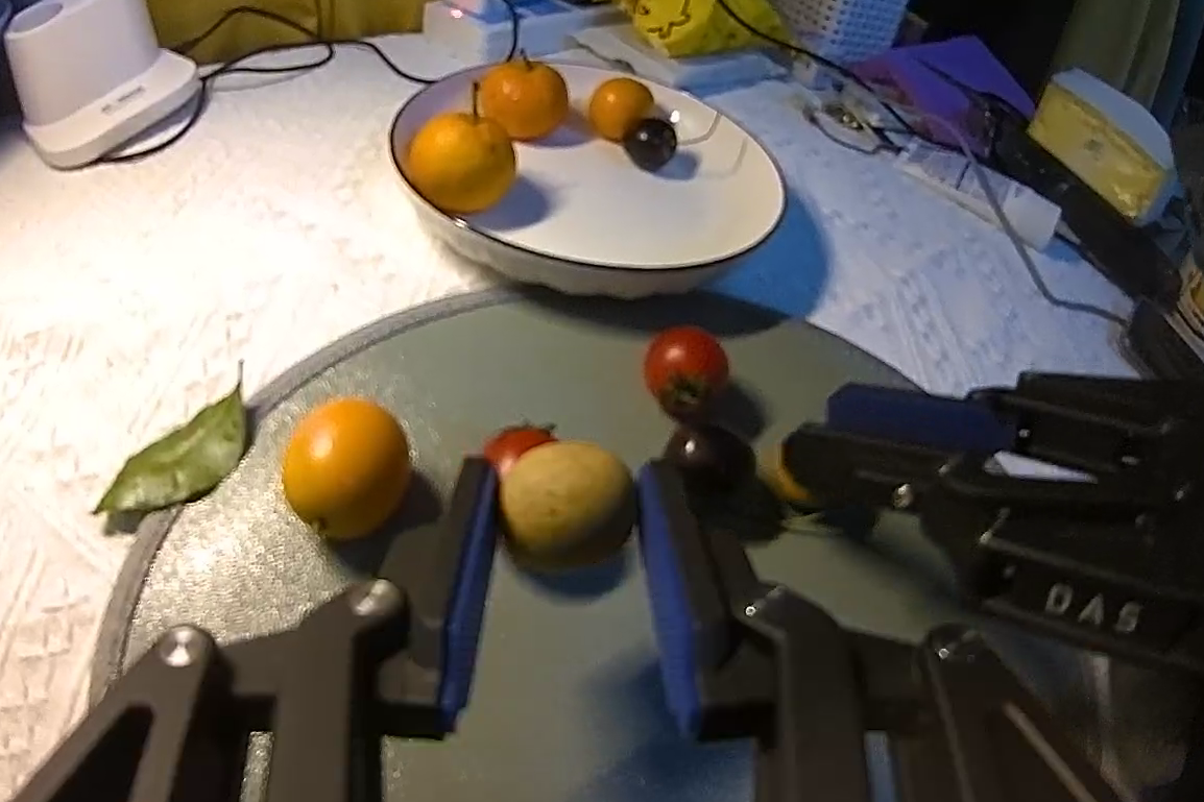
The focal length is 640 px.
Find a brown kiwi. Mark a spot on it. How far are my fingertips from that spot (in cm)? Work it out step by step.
Where the fingertips would meet: at (562, 486), depth: about 13.1 cm
Brown kiwi: at (568, 501), depth: about 10.9 cm
Forward = object depth - fingertip depth = 10.9 - 13.1 = -2.2 cm
Right of the fingertips: about 0.1 cm
Down from the fingertips: about -0.3 cm
Distance = sqrt(forward^2 + right^2 + down^2) = sqrt((-2.2)^2 + 0.1^2 + (-0.3)^2) = 2.2 cm
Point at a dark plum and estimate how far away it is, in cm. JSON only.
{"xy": [707, 456], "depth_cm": 17.4}
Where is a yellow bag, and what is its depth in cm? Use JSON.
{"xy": [687, 8], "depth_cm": 38.1}
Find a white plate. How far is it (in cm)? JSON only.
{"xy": [672, 232], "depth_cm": 27.8}
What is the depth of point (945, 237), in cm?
33.1
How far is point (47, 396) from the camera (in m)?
0.17
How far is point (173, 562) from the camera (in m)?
0.14
